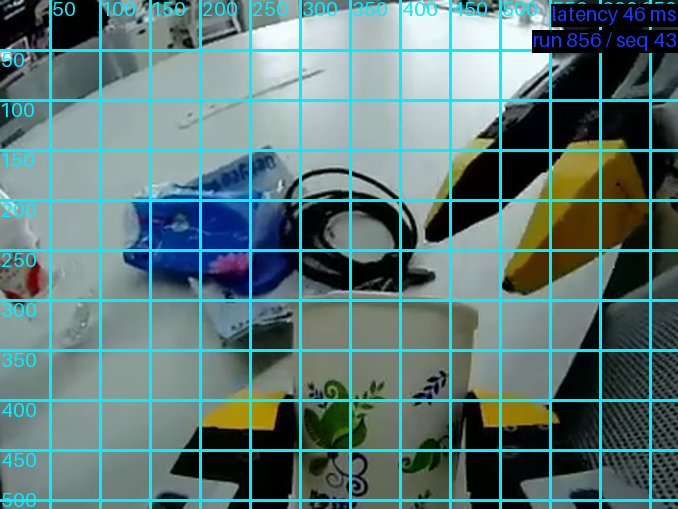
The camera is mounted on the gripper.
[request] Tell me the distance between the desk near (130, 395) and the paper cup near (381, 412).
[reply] 20.9 centimetres
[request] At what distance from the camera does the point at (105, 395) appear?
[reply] 20.9 centimetres
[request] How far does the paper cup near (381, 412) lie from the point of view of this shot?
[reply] 8.8 centimetres
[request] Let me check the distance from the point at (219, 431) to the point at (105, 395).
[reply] 19.5 centimetres
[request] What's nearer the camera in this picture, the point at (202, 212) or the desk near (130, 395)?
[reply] The desk near (130, 395)
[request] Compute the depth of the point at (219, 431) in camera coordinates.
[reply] 8.6 centimetres
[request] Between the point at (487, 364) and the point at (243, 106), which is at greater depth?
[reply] The point at (243, 106)
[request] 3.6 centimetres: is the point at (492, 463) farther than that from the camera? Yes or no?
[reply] Yes
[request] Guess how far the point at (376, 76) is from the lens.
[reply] 57.6 centimetres
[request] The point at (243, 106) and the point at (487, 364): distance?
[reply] 50.0 centimetres
